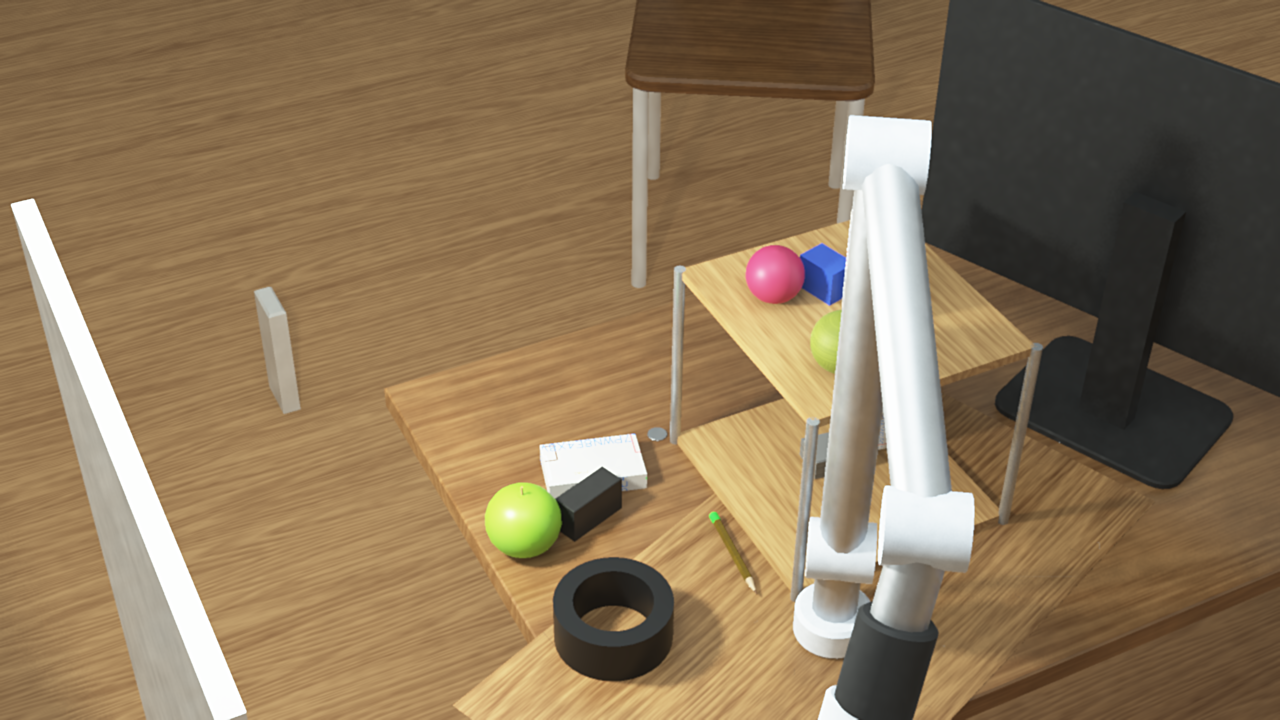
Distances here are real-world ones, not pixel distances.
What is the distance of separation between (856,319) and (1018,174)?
515 millimetres

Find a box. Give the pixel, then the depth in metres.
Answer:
[591,457], 1.811 metres

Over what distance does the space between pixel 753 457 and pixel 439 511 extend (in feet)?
3.673

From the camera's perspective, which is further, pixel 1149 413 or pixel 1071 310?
pixel 1071 310

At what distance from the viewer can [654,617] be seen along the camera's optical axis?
1.602 metres

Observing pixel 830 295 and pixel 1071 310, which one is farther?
pixel 1071 310

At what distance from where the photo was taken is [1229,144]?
1650 millimetres

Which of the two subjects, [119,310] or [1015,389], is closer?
[1015,389]

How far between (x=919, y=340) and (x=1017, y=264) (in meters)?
0.681

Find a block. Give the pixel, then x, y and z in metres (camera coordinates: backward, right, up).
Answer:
(589, 503), at (-1.732, -0.050, -0.143)

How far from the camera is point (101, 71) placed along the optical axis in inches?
155.55

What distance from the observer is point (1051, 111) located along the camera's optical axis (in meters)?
1.763

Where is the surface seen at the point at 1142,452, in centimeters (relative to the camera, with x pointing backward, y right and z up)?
(-184.3, 53.3, -9.8)

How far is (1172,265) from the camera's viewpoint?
5.762ft

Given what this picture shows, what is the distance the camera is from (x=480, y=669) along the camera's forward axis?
8.481 feet

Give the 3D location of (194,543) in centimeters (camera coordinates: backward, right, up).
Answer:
(-278.4, -71.4, -29.4)

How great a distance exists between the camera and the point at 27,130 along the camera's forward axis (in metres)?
3.751

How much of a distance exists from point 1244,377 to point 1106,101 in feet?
1.045

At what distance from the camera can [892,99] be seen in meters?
3.886
